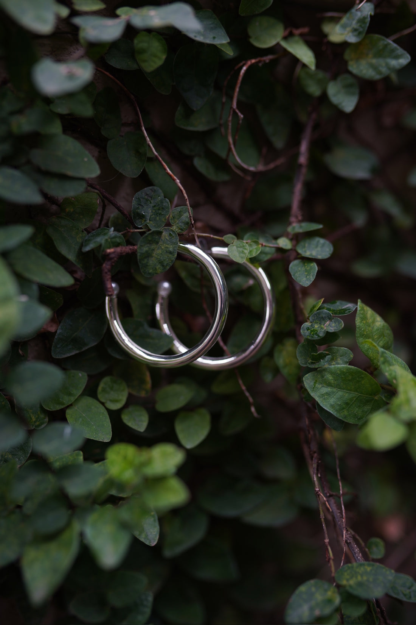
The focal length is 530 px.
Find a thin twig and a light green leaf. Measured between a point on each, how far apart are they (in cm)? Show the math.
Thin twig: at (152, 148), depth ≈ 13.5 cm
Light green leaf: at (48, 564), depth ≈ 10.3 cm
Gap across the image ≈ 9.2 cm
Depth gap = 13.5 - 10.3 = 3.2 cm
Distance = √(gap across the image² + depth gap²) = √(9.2² + 3.2²) = 9.7 cm
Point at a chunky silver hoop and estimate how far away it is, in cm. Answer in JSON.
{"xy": [224, 358], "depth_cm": 14.9}
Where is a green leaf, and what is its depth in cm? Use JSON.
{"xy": [345, 392], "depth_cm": 12.8}
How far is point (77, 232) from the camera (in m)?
0.13
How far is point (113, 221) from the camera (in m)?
0.14
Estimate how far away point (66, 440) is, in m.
0.11
